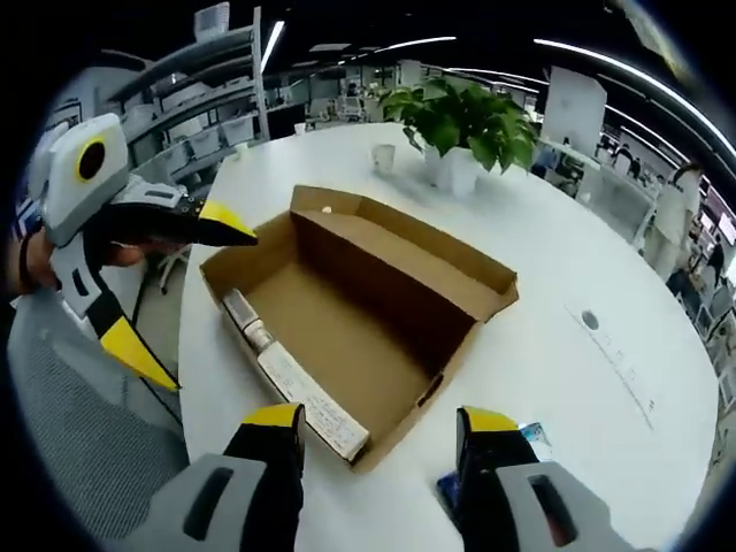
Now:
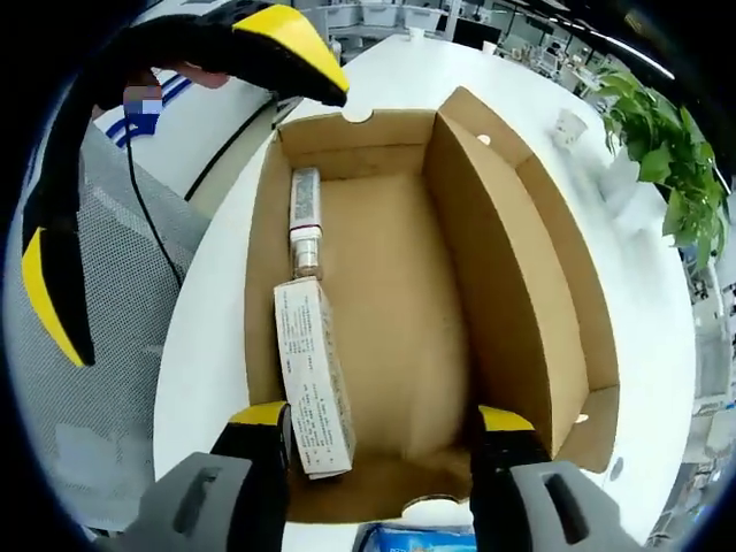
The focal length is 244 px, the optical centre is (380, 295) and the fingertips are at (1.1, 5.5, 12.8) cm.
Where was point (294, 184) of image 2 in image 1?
[228, 303]
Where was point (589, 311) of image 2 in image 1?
[462, 259]
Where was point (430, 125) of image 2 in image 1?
[290, 221]
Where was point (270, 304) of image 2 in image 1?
[258, 371]
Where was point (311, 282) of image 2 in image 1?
[277, 343]
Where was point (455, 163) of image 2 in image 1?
[319, 235]
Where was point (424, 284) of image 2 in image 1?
[344, 314]
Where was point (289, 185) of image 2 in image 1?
[224, 306]
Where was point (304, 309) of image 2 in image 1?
[281, 359]
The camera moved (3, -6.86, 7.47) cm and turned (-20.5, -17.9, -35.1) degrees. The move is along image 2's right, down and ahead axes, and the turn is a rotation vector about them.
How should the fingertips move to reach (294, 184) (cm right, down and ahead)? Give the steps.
In image 1: (228, 303)
Lens distortion: too large to triangulate
Depth: about 21.1 cm
Right of the camera: about -8.4 cm
Down from the camera: about -10.9 cm
Offset = (right, down, depth) - fingertips = (-8.4, -10.9, 21.1) - (1.1, 5.5, 12.8) = (-9.5, -16.4, 8.3) cm
Would closing now pinch that exact spot? no
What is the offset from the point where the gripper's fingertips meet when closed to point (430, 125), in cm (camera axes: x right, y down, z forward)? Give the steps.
In image 1: (290, 221)
Lens distortion: too large to triangulate
Depth: about 19.3 cm
Right of the camera: about 4.9 cm
Down from the camera: about -16.7 cm
Offset = (right, down, depth) - fingertips = (4.9, -16.7, 19.3) - (1.1, 5.5, 12.8) = (3.8, -22.2, 6.5) cm
Would closing now pinch that exact spot? no
